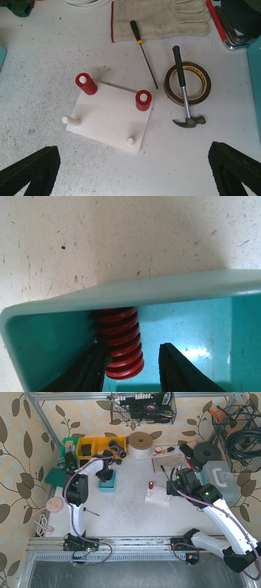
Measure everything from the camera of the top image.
The sideways and vertical offset from the gripper's axis to the slim screwdriver at pixel column 136, row 31 is 0.9cm right and 4.3cm up.
To bring the fingertips to the cloth glove at pixel column 163, row 18, the gripper must move 7.6cm right, 7.1cm up and 36.7cm forward.
To bring the tool in line with the flat white base plate at pixel column 110, row 118, nudge it left.
The side-to-side move that centers the gripper on the steel-headed hammer at pixel column 183, row 90 is 10.4cm right.
To be level with the flat white base plate at pixel column 110, row 118, the gripper must still advance 20.8cm.
Projected onto the approach axis, the distance from the fingertips to the steel-headed hammer at pixel column 183, row 90 comes to 22.2cm.
The remaining forward travel before the fingers are even with the slim screwdriver at pixel column 136, row 31 is 33.3cm.
